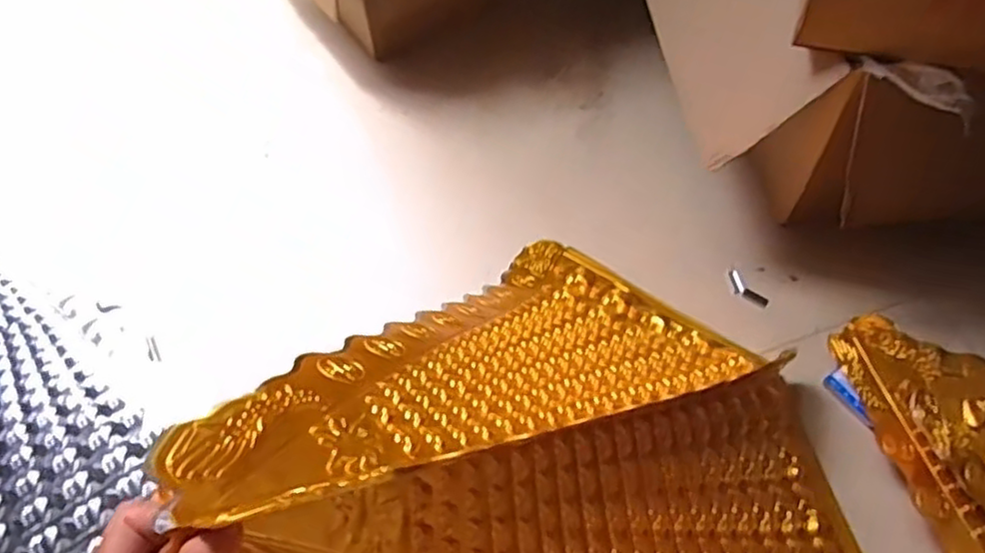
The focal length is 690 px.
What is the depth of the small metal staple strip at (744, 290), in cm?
91.3
